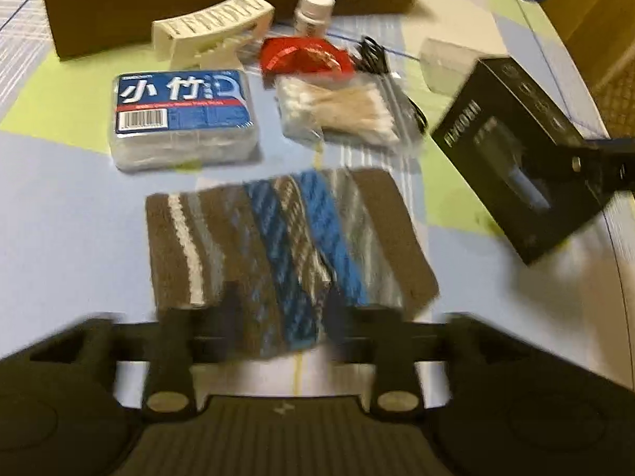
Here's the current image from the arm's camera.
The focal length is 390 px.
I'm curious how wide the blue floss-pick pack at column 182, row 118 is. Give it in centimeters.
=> 7.9cm
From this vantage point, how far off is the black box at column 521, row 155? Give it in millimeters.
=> 222mm
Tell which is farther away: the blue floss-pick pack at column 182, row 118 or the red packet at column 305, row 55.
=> The red packet
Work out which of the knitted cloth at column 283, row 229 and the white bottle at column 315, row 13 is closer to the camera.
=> The knitted cloth
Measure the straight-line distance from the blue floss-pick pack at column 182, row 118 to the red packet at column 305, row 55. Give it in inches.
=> 4.2in
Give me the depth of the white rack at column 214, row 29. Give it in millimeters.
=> 237mm
